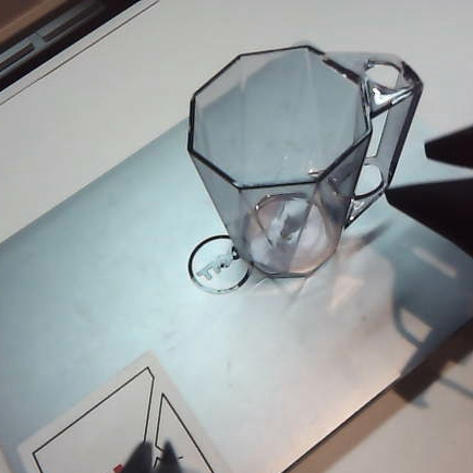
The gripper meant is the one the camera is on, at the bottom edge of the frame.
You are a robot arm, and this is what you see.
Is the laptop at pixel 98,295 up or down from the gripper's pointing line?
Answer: down
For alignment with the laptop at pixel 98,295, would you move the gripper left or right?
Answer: left
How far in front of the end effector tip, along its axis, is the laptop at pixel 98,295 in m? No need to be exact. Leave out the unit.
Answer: 0.19
